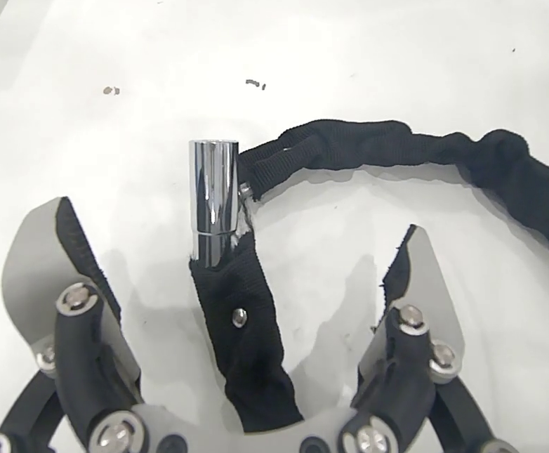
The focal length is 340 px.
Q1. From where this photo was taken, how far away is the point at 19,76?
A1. 0.175 m

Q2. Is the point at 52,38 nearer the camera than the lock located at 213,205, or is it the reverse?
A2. The lock located at 213,205

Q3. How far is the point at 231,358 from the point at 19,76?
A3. 0.196 m

